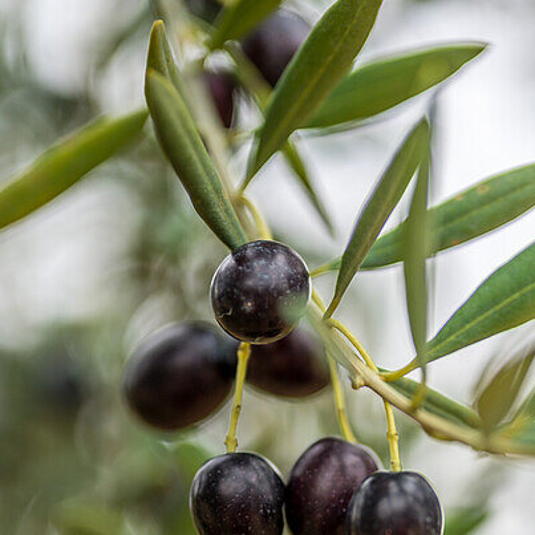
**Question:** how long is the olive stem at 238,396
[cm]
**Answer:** 1.8 cm

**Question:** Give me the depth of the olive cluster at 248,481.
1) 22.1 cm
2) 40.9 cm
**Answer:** 1)

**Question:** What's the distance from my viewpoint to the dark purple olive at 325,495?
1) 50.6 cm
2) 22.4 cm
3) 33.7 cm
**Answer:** 2)

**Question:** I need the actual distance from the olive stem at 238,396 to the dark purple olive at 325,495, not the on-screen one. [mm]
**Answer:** 25 mm

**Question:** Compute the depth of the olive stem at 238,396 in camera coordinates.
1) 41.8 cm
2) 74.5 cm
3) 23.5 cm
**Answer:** 3)

